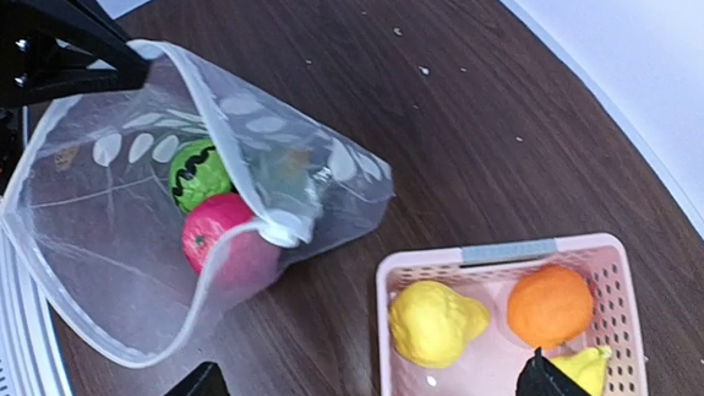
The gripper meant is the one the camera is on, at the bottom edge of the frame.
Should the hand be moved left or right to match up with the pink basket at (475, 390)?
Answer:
Right, no doubt.
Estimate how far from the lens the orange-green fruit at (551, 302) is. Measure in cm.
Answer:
29.6cm.
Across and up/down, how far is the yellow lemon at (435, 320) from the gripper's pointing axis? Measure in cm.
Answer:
Move the gripper 5.0cm to the right and 13.9cm down.
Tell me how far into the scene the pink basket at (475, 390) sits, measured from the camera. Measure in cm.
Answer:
I'd estimate 32.7cm.
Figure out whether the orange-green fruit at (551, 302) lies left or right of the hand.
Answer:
Looks like right.
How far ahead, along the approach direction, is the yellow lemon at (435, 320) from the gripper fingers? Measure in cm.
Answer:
Looks like 16.1cm.
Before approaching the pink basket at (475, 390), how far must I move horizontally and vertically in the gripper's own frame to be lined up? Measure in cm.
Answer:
To center the pink basket at (475, 390) on the tool axis, the gripper moves 9.6cm to the right and 23.0cm down.
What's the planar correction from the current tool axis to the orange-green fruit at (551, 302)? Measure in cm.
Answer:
Move 14.5cm to the right and 13.2cm down.
